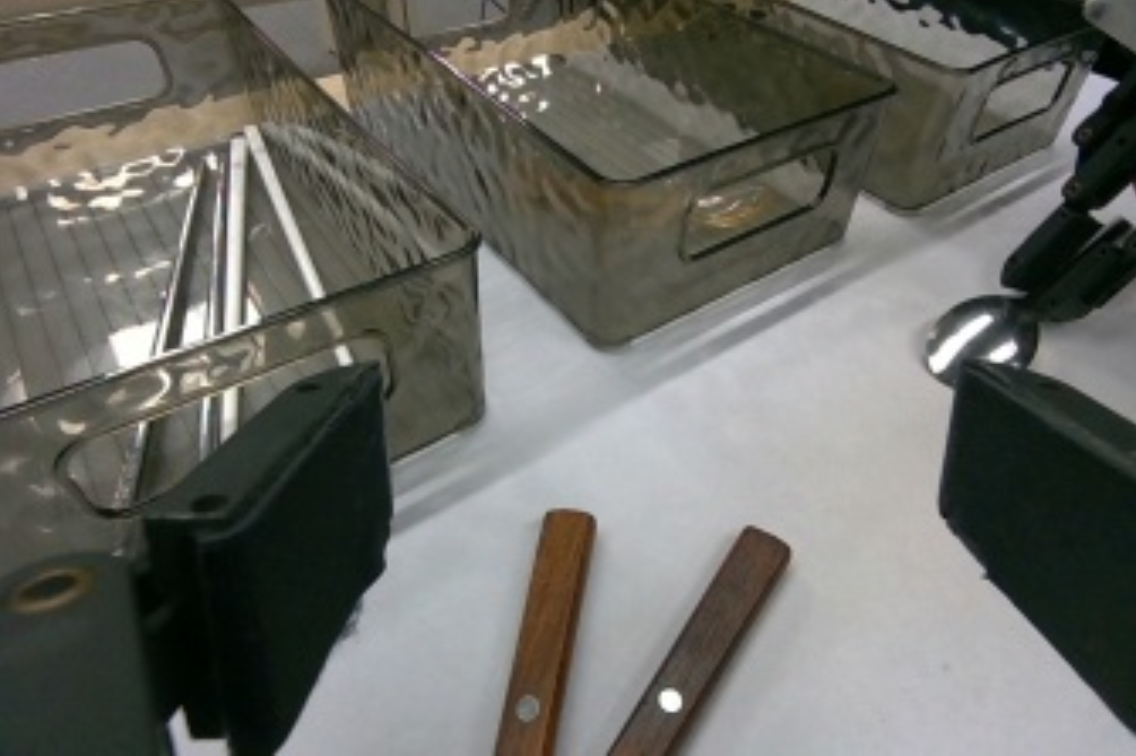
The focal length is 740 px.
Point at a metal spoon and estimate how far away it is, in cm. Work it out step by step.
Pixel: (988, 330)
Opposite edges: (926, 350), (1035, 324)
Size in pixels = √((1035 − 926)² + (350 − 324)²) = 112 px
Physical size ≈ 4.5 cm
Depth = focal length × physical size / size in pixels = 740 × 4.5 / 112 = 29.7 cm
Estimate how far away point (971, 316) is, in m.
0.303
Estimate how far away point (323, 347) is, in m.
0.199
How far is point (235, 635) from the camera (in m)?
0.063
